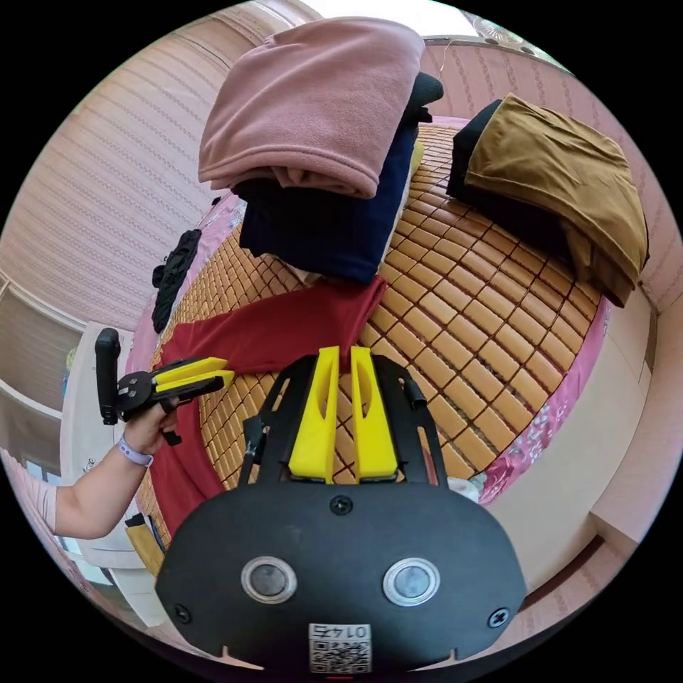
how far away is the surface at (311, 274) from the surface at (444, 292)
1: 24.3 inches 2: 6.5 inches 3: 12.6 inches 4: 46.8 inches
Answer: 2
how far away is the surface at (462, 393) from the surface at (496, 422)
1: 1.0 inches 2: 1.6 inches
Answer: 2
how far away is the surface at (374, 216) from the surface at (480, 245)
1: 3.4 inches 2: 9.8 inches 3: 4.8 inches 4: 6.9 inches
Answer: 3
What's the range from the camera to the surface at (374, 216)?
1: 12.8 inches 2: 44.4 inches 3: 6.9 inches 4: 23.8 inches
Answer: 3
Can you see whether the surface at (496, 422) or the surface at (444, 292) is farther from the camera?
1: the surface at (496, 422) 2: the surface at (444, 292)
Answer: 2
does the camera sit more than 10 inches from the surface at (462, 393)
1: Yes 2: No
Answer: 2
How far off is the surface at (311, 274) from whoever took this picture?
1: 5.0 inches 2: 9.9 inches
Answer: 2
